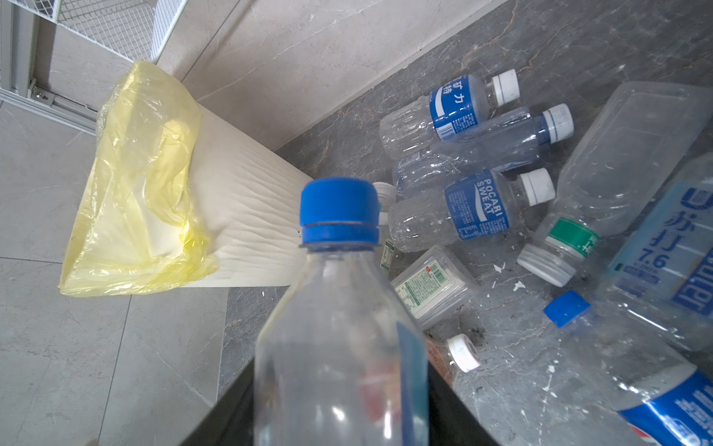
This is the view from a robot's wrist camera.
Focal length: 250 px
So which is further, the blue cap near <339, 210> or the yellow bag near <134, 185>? The yellow bag.
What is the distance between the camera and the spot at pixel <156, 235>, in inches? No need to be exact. 10 in.
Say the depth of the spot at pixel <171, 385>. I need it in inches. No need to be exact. 22 in.
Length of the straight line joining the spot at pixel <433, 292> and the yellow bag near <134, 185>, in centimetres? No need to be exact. 30 cm.
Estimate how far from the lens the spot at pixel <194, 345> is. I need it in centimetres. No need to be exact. 62 cm.
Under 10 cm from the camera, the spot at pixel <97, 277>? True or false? False.
